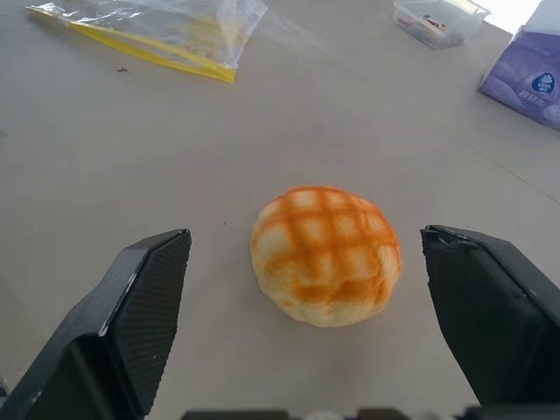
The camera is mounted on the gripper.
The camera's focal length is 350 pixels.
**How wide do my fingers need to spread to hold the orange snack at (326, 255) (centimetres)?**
about 8.3 centimetres

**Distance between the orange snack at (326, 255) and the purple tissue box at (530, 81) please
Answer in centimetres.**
about 37.8 centimetres

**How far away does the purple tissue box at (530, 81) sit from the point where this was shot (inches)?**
about 15.1 inches

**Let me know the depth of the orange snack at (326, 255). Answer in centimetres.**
about 17.1 centimetres

